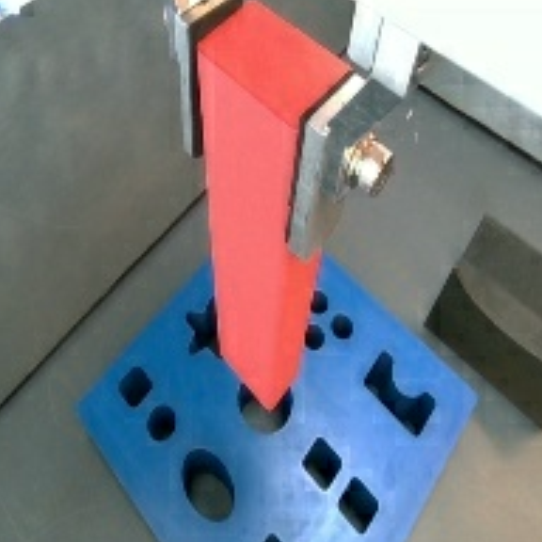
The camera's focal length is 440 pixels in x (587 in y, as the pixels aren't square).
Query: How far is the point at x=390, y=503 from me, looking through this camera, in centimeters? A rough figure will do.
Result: It's roughly 33cm from the lens.
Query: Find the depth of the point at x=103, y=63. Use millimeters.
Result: I'd say 418mm.
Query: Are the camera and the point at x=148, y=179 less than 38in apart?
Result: yes
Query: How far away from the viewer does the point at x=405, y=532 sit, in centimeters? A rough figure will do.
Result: Around 32cm.
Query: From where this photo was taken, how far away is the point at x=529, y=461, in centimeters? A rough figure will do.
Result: Approximately 40cm.
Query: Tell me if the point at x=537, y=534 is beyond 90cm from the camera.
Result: no
